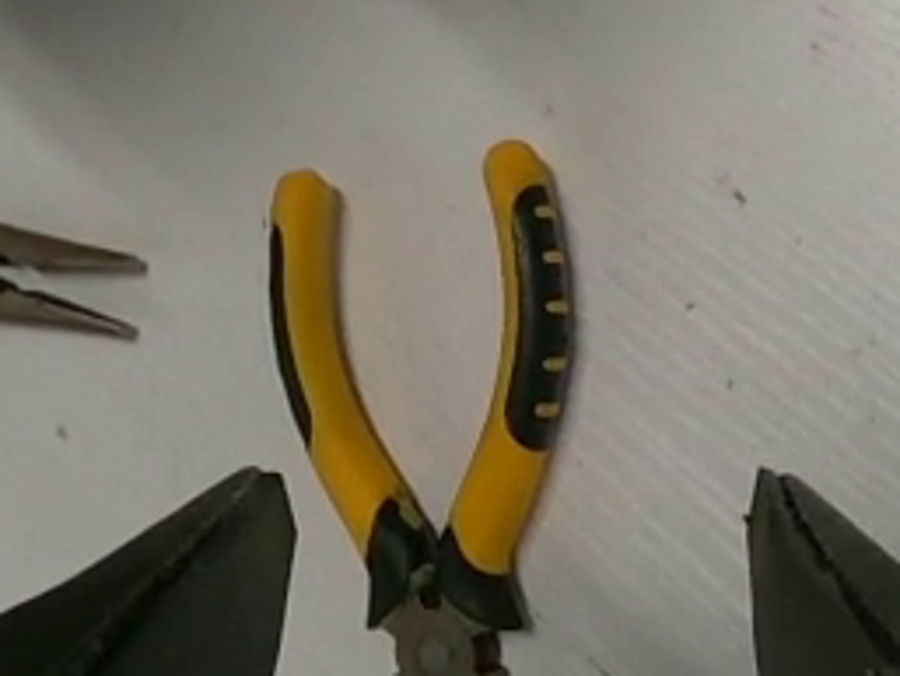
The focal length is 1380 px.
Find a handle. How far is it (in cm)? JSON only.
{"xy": [509, 464], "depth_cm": 26.9}
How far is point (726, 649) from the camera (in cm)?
26.3
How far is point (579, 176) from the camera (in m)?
0.276
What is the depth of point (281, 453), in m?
0.306
